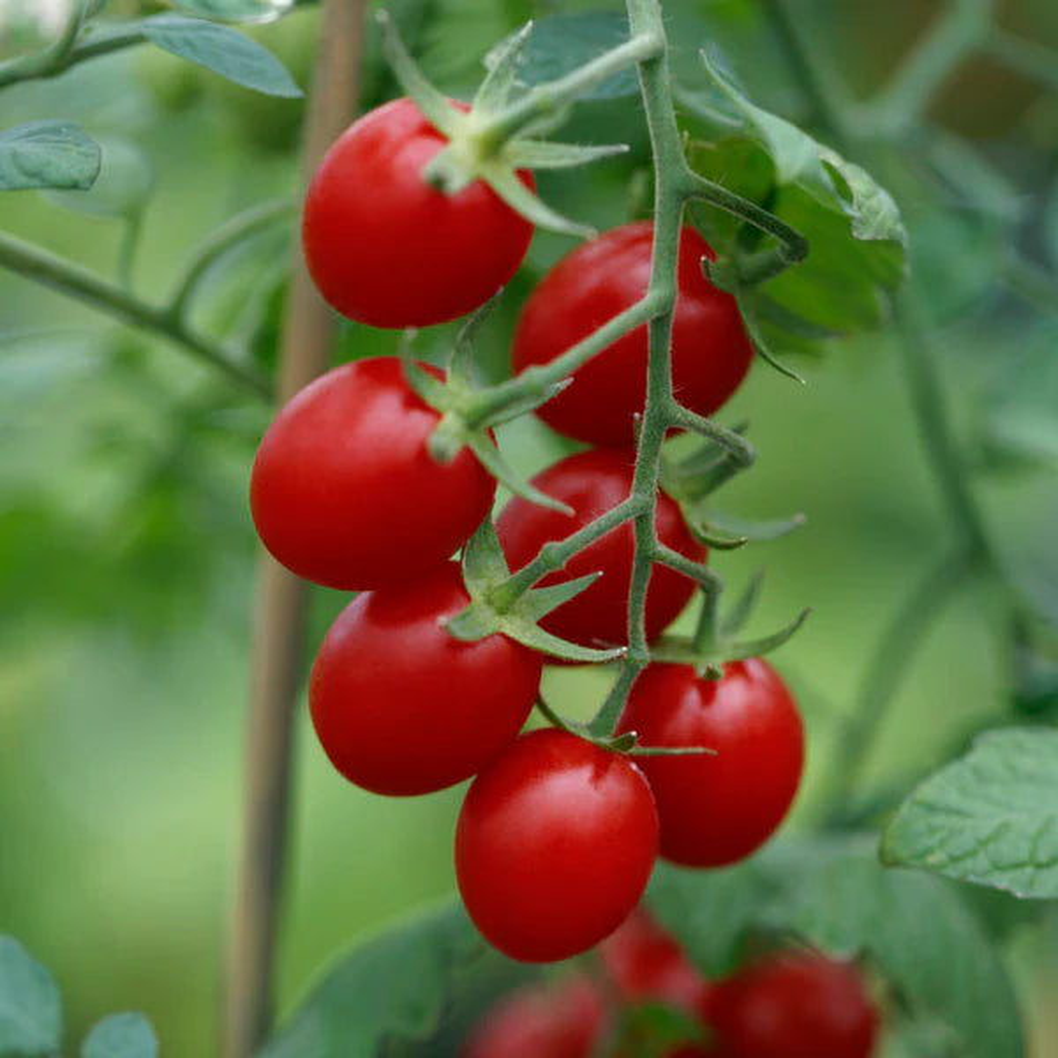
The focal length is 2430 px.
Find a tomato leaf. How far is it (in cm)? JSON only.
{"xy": [854, 924], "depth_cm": 35.9}
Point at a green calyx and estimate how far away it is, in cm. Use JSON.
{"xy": [506, 126], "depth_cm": 25.7}
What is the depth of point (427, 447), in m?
0.265
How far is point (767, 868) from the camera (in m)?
0.387
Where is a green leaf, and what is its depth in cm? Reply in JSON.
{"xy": [221, 53], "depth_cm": 28.6}
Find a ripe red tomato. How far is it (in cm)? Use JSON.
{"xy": [362, 482], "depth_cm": 26.5}
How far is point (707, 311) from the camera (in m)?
0.287
